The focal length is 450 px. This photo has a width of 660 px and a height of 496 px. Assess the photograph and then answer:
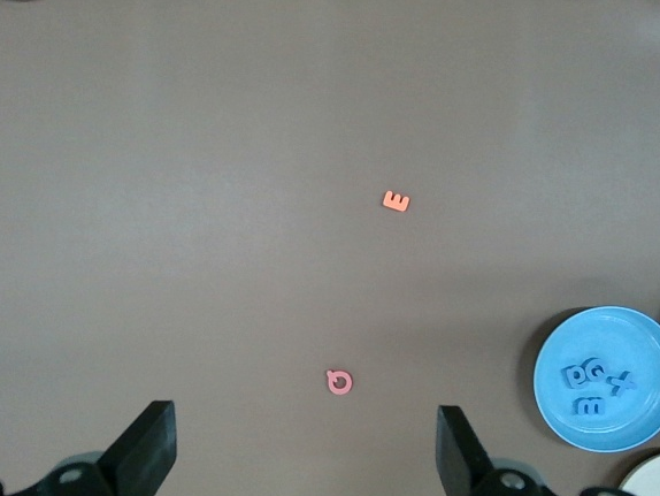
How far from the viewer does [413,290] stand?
2.006 ft

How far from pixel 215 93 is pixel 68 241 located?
0.29 meters

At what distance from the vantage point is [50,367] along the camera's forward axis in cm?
62.2

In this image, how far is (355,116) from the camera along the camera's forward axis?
608 millimetres

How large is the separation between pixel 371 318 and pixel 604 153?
1.277ft

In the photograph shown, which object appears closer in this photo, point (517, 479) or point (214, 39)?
point (517, 479)

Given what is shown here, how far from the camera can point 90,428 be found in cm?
62.3

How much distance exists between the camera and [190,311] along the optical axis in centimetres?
61.8

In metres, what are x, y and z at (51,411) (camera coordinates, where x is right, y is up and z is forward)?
(-0.394, -0.231, 0.623)

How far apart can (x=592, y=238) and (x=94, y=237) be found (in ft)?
2.25

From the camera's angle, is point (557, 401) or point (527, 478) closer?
point (527, 478)

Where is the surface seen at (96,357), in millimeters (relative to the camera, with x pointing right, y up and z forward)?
(-328, -153, 621)

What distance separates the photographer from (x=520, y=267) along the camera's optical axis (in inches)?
23.93

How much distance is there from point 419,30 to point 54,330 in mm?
652

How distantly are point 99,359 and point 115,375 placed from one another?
0.03m

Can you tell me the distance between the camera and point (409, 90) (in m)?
0.61

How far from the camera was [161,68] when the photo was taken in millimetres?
611

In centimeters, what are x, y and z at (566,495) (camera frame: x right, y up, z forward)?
(33.4, -35.0, 61.3)

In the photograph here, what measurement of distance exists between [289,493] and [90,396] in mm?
312

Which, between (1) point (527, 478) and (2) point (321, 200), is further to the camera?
(2) point (321, 200)

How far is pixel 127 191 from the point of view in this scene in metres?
0.62
